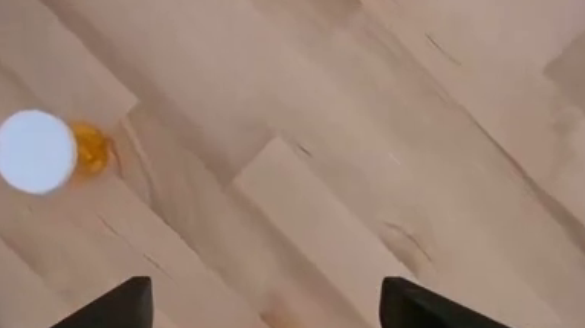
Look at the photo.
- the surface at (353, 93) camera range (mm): 323
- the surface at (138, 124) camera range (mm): 320
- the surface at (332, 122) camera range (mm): 323
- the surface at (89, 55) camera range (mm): 318
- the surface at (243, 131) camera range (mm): 322
